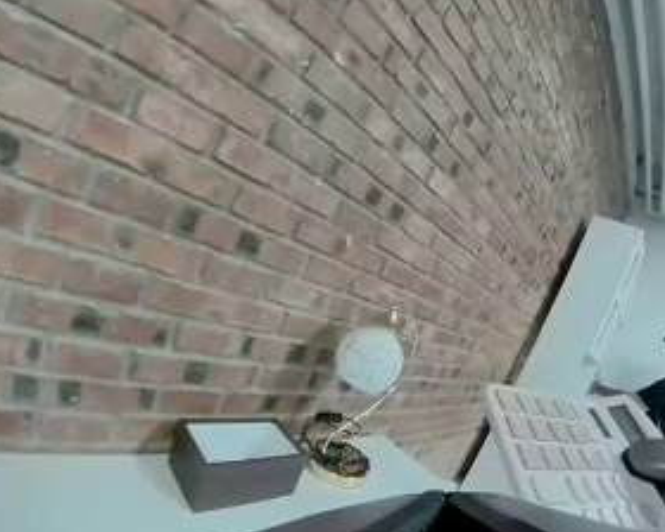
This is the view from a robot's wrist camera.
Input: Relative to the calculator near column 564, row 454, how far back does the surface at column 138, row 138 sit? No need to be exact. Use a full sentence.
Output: The surface at column 138, row 138 is farther from the camera than the calculator near column 564, row 454 by 30 cm.
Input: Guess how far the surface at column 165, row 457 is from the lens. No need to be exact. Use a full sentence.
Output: The depth of the surface at column 165, row 457 is 60 cm.
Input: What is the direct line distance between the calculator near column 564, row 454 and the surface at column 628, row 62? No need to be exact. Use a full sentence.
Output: The 3D distance between the calculator near column 564, row 454 and the surface at column 628, row 62 comes to 189 cm.
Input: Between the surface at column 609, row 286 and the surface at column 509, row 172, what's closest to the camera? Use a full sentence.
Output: Of the surface at column 609, row 286 and the surface at column 509, row 172, nearest the camera position is the surface at column 509, row 172.
